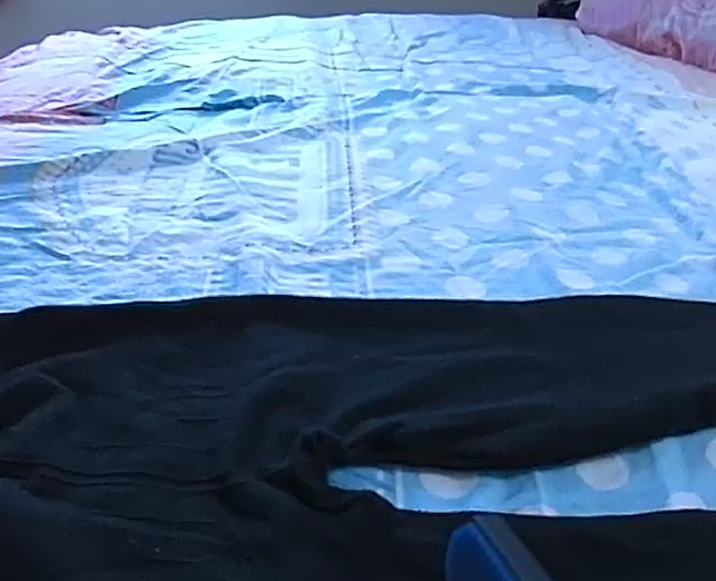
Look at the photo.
Measured in 3D, the distance from the spot at pixel (566, 473) to the spot at pixel (219, 107) is 67.3 cm.
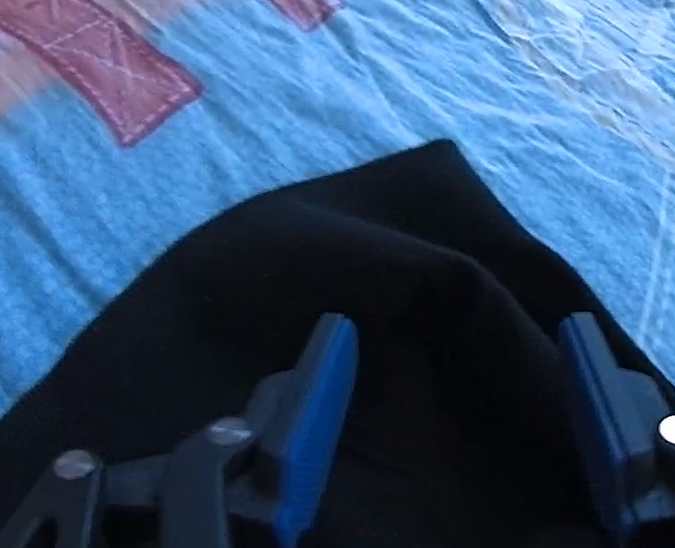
Measured in 3D, the distance from the spot at pixel (575, 195) to the spot at pixel (414, 338) is 13.0 cm.
